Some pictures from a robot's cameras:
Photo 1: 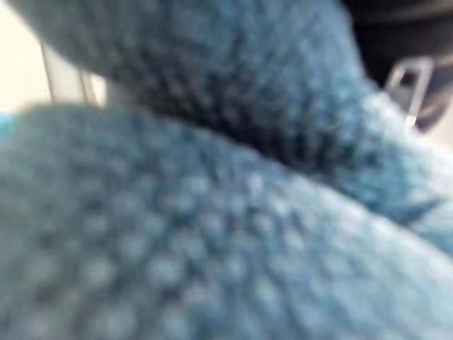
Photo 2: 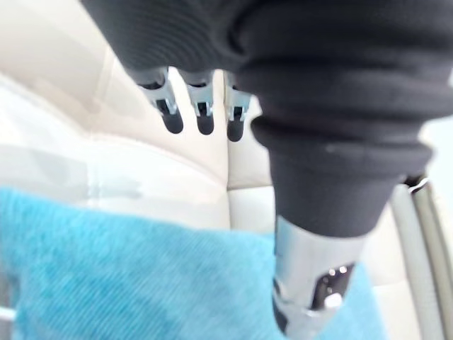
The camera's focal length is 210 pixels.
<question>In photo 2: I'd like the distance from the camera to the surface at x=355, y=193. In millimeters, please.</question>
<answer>54 mm</answer>
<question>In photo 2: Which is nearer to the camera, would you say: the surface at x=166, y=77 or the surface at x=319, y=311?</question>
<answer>the surface at x=319, y=311</answer>
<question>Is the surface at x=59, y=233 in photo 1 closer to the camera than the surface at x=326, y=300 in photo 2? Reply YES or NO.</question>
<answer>YES</answer>
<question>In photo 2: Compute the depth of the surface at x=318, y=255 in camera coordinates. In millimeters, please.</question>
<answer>66 mm</answer>
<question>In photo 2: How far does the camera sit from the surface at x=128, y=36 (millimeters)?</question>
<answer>65 mm</answer>
